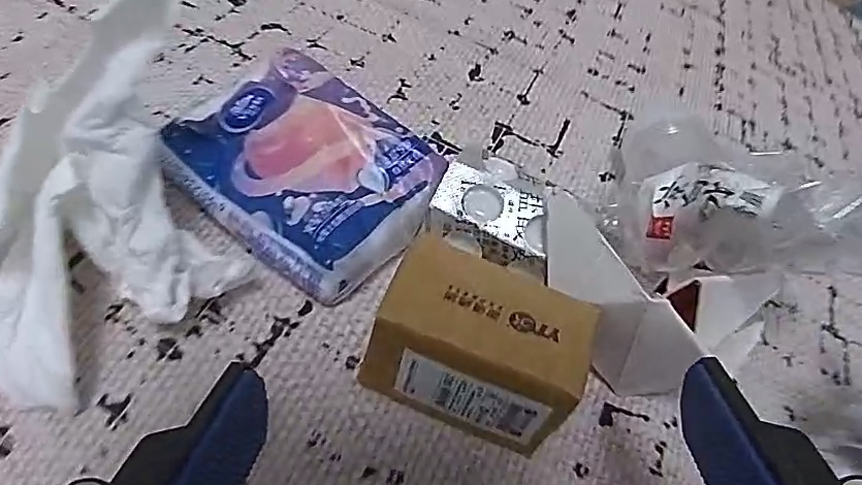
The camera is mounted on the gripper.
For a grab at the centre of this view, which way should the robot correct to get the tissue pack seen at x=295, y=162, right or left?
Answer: left
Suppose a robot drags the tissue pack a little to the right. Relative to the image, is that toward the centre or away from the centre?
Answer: toward the centre
